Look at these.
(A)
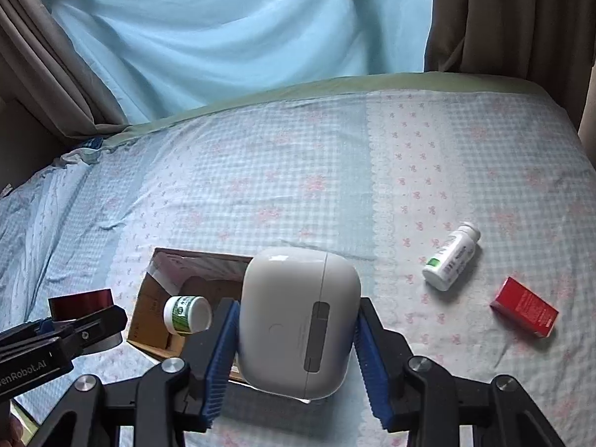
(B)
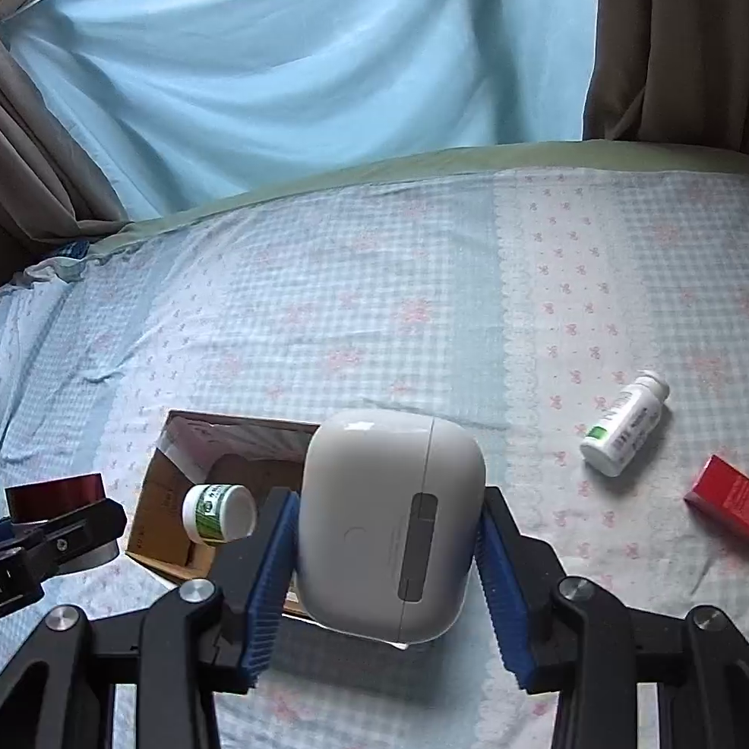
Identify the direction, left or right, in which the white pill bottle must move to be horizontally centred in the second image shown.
left

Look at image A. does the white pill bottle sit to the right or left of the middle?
right

